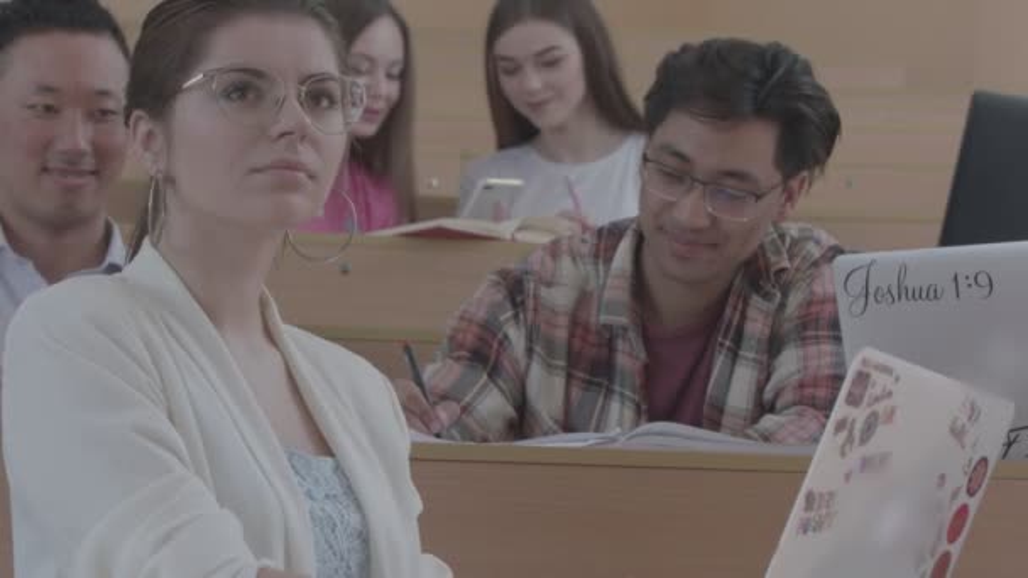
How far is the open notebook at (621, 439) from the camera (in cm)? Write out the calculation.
Edges: (410, 434), (814, 446)
Actual size ≈ 39.8 cm
Size in the image = √((814 - 410)² + (446 - 434)²) = 404 px
Focal length ≈ 1800 px
Distance = focal length · actual size / size in the image = 1800 · 39.8 / 404 = 177.3 cm
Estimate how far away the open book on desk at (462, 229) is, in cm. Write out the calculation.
Edges: (373, 231), (577, 229)
Actual size ≈ 33.3 cm
Size in the image = √((577 - 373)² + (231 - 229)²) = 204 px
Distance = focal length · actual size / size in the image = 1800 · 33.3 / 204 = 293.8 cm
